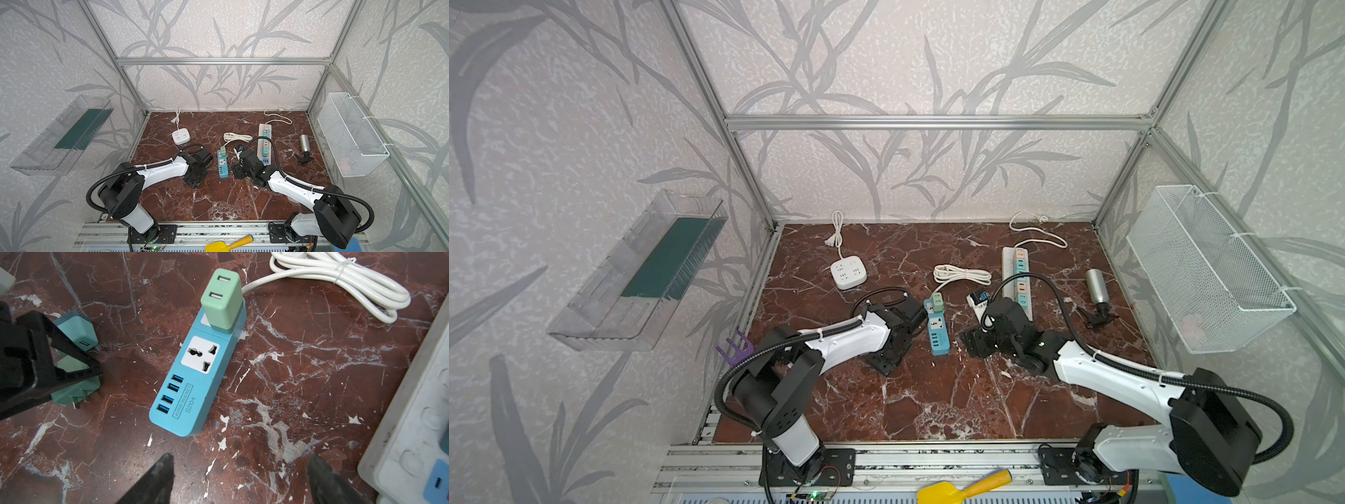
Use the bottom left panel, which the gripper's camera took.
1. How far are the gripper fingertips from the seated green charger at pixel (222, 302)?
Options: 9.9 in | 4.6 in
4.6 in
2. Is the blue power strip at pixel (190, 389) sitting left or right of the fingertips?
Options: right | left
left
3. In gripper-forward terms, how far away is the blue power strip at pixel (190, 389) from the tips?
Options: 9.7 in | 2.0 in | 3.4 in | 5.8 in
3.4 in
